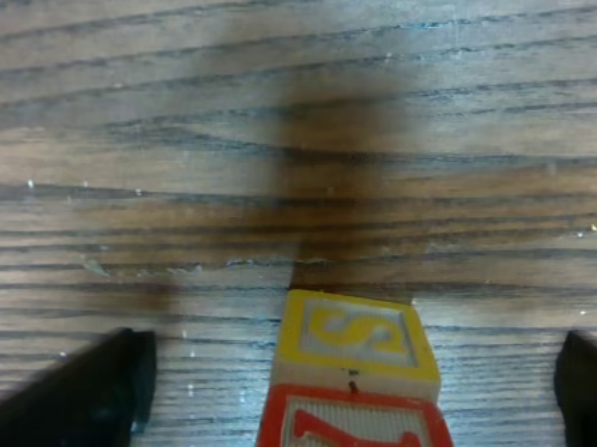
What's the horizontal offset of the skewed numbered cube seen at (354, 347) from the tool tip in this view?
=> Probably 0.4cm right.
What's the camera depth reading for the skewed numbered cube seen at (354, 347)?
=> Around 8.8cm.
